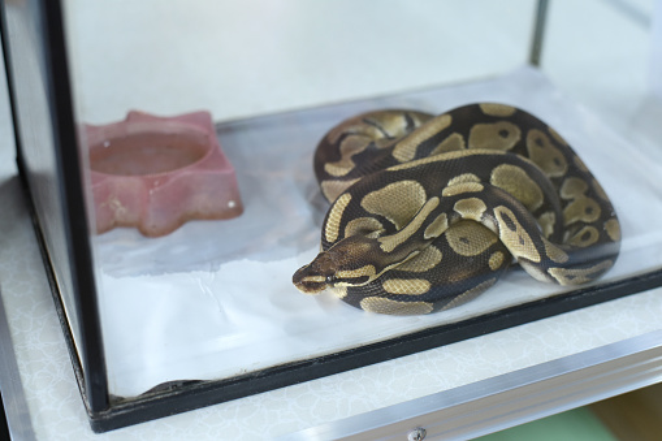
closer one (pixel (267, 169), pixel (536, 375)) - Pixel (536, 375).
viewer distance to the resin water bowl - 93.0 cm.
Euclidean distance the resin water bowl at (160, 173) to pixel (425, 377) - 26.2 cm.
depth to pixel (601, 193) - 93.4 cm.
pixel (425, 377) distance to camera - 81.2 cm.
